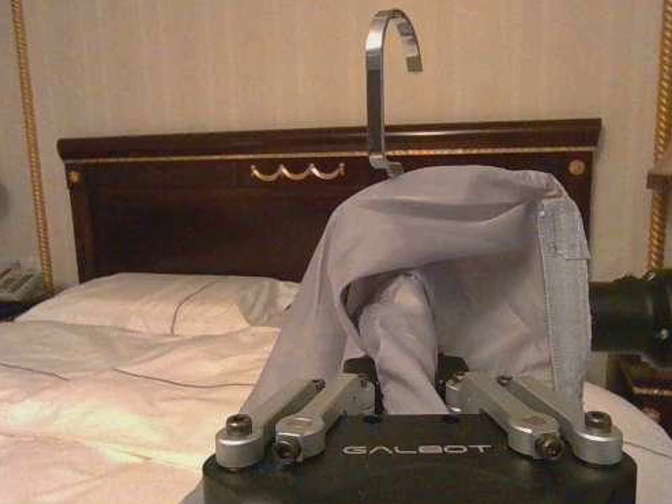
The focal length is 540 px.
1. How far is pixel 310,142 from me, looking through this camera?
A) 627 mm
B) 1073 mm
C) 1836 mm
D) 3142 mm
C
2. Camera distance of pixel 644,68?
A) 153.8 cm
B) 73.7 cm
A
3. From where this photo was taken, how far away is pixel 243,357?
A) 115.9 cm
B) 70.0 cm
A
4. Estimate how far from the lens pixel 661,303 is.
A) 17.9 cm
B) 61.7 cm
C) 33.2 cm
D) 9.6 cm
C
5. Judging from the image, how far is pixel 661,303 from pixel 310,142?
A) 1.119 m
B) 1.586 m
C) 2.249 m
B
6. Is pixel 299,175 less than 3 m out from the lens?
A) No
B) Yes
B
